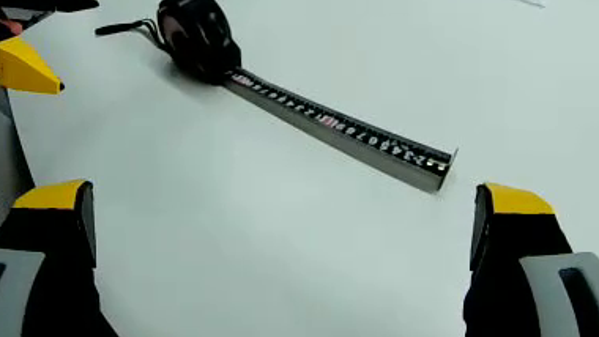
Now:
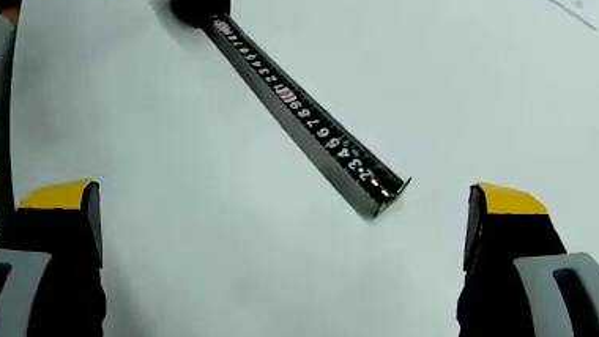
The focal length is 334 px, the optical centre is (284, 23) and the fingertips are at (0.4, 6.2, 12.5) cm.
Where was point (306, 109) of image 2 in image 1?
[351, 127]
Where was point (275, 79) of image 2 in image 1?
[312, 112]
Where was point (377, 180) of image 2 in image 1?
[431, 161]
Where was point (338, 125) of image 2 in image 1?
[382, 131]
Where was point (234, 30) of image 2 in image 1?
[254, 81]
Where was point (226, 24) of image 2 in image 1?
[244, 77]
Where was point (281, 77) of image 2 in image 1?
[317, 109]
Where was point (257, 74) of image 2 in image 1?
[294, 112]
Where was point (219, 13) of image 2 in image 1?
[233, 68]
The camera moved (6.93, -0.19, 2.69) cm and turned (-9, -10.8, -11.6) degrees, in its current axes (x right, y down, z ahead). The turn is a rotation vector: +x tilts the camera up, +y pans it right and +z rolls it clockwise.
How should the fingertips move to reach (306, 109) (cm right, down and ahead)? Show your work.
In image 1: (351, 127)
Lens distortion: small
Corrected for the turn = (351, 127) rotated by (9, 10.8, 11.6) degrees = (398, 93)
Disparity in x = 398 - 306 = 92 px
Pixels from centre = 398 - 284 = 114 px
Depth = (focal length * move right - pixels from centre * move ahead) / disparity = (334 * 6.93 - 114 * 2.69) / 92 = (2314.62 - 306.66) / 92 = 2007.96 / 92 = 21.8 cm
Right of the camera = (x - centre x) * depth / focal length = (306 - 284) * 21.8 / 334 = 1.4 cm
Down from the camera = (y - centre y) * depth / focal length = (109 - 23) * 21.8 / 334 = 5.6 cm
From the fingertips = (right, down, depth) - fingertips = (1.4, 5.6, 21.8) - (0.4, 6.2, 12.5) = (1.0, -0.6, 9.3) cm
Between the fingers? no
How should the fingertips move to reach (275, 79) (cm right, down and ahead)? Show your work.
In image 1: (312, 112)
Lens distortion: small
Corrected for the turn = (312, 112) rotated by (9, 10.8, 11.6) degrees = (362, 70)
Disparity in x = 362 - 275 = 87 px
Pixels from centre = 362 - 284 = 78 px
Depth = (focal length * move right - pixels from centre * move ahead) / disparity = (334 * 6.93 - 78 * 2.69) / 87 = (2314.62 - 209.82) / 87 = 2104.8 / 87 = 24.2 cm
Right of the camera = (x - centre x) * depth / focal length = (275 - 284) * 24.2 / 334 = -0.7 cm
Down from the camera = (y - centre y) * depth / focal length = (79 - 23) * 24.2 / 334 = 4.1 cm
From the fingertips = (right, down, depth) - fingertips = (-0.7, 4.1, 24.2) - (0.4, 6.2, 12.5) = (-1.1, -2.1, 11.7) cm
Between the fingers? no
